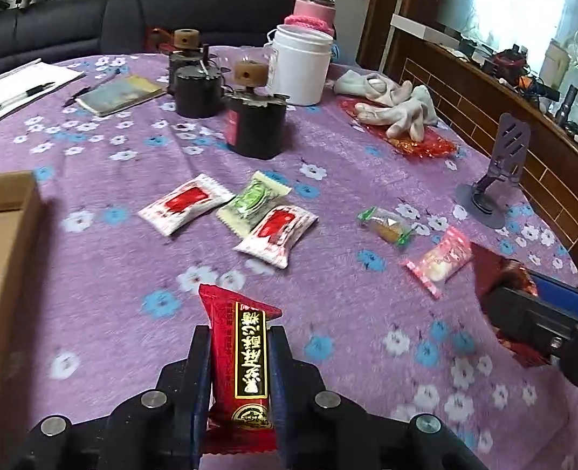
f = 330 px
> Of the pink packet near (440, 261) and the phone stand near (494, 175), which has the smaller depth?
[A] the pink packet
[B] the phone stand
[A] the pink packet
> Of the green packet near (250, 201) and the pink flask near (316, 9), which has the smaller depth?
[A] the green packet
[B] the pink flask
[A] the green packet
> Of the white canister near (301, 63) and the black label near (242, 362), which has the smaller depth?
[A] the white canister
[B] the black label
[B] the black label
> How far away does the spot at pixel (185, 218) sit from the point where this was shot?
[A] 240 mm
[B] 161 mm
[A] 240 mm
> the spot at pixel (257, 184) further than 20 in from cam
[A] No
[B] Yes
[A] No
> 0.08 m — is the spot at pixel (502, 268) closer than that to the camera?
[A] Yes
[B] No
[B] No
